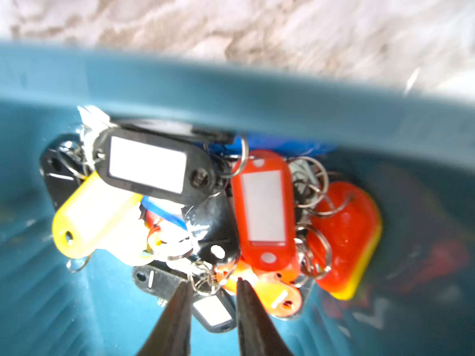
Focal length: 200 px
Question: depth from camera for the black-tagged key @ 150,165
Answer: Roughly 73mm.

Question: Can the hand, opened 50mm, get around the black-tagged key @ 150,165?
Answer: Yes.

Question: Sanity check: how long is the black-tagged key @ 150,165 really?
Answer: Roughly 48mm.

